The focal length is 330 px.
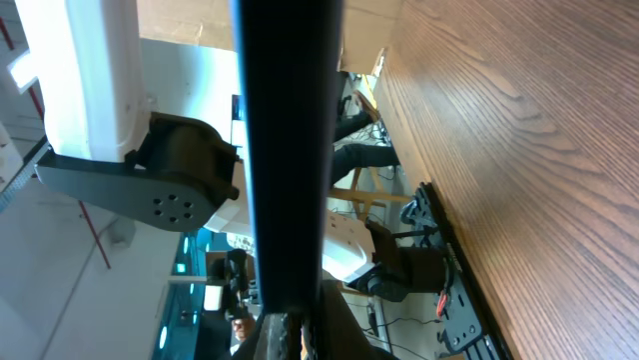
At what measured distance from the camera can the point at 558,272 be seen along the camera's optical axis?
31.7 centimetres

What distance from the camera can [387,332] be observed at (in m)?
2.21

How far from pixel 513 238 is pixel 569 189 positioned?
8.6cm

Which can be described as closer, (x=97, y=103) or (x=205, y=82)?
(x=97, y=103)

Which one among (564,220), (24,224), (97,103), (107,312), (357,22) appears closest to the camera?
(97,103)

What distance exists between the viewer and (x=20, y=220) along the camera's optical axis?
2.95 m

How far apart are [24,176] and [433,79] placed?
11.095ft

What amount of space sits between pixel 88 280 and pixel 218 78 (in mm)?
2561

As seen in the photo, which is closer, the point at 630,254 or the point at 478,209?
the point at 630,254

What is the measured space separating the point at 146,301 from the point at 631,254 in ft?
13.57

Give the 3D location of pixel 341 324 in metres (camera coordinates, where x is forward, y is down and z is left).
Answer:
(0.068, 0.031, -0.005)

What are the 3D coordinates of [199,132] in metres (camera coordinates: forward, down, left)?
(0.300, -0.043, 0.109)

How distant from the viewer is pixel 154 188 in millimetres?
255

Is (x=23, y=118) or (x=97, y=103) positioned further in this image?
(x=23, y=118)

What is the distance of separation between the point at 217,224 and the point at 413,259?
0.27 m

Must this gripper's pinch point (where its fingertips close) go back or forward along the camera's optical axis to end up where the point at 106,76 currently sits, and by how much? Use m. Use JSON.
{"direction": "forward", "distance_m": 0.115}

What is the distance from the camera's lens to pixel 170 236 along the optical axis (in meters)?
4.02

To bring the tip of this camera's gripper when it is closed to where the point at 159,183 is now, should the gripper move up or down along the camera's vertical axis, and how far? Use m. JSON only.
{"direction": "up", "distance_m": 0.031}

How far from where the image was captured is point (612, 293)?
0.27 m

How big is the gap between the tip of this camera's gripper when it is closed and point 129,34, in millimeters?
211

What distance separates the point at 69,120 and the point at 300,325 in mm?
238

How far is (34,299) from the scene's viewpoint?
9.391 ft

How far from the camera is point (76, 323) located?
10.323ft

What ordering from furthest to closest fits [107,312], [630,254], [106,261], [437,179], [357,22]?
[106,261]
[107,312]
[357,22]
[437,179]
[630,254]

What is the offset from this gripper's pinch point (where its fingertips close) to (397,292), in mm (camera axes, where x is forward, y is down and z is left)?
(322, 112, -105)

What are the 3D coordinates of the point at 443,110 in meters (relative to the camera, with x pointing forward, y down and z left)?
(0.541, -0.114, -0.213)

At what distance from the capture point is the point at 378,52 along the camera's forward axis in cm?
82.7
